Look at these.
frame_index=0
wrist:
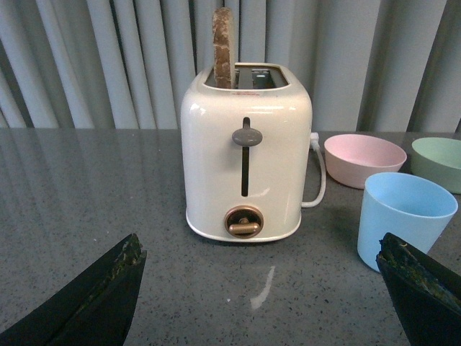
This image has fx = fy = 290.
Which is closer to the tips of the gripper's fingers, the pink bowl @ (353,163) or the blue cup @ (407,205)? The blue cup.
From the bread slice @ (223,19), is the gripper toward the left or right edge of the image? Right.
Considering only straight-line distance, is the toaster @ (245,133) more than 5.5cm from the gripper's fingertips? Yes.
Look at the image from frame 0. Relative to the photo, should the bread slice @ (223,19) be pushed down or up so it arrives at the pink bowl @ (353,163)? Down.
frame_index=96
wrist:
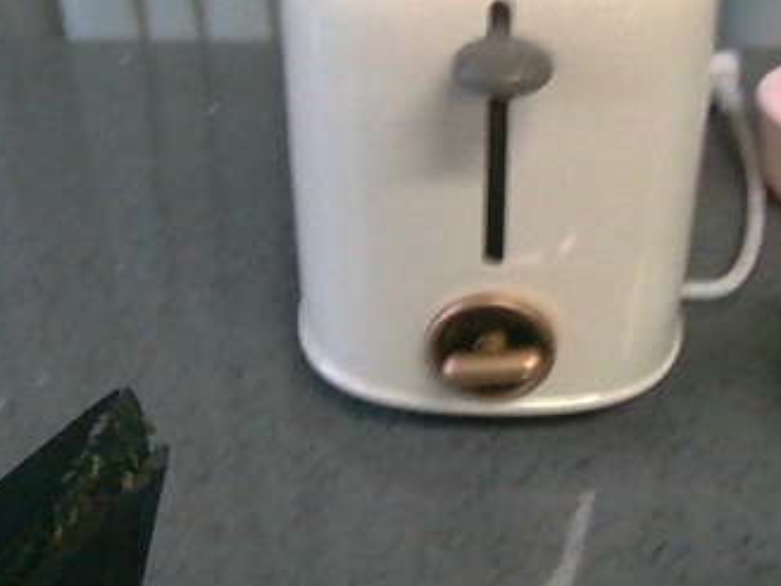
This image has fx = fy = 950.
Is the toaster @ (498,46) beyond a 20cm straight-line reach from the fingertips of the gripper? No.
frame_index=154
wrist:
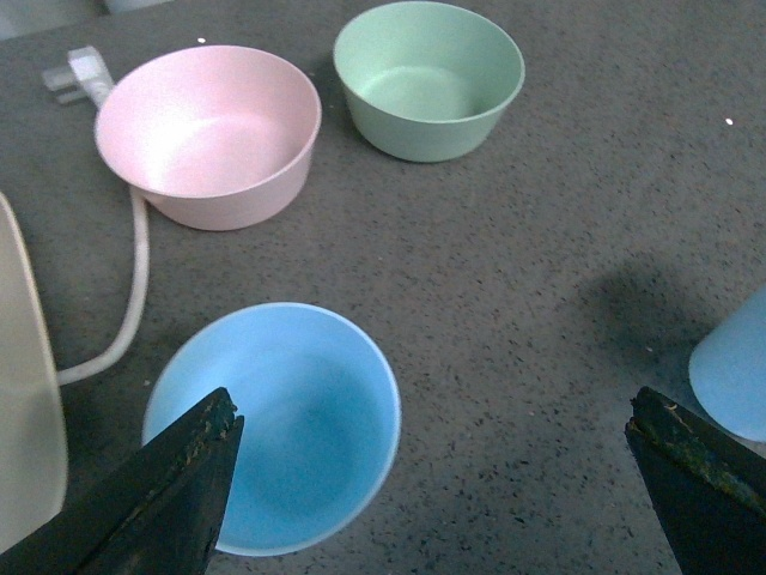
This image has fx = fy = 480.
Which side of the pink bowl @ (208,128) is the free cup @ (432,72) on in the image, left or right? Right.
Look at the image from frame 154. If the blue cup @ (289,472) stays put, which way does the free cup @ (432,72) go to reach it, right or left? Left.
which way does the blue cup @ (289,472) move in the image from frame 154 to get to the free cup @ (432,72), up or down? Up.
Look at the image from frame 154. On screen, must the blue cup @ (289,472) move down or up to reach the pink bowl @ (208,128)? Up.
